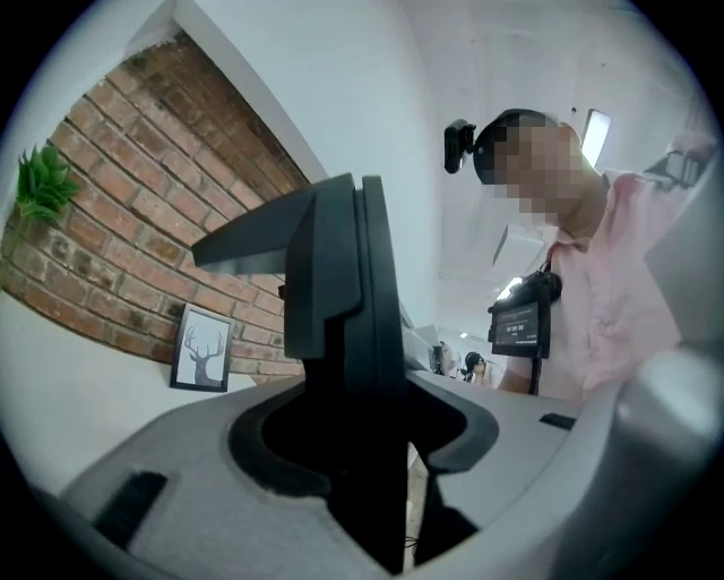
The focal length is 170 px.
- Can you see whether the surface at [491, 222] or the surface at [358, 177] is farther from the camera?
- The surface at [491, 222] lies farther out.
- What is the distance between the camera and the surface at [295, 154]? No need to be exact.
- Looks like 40 centimetres.
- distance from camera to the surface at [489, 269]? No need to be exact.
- That's 312 centimetres.
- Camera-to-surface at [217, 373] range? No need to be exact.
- The camera is 33 centimetres from the surface at [217, 373].
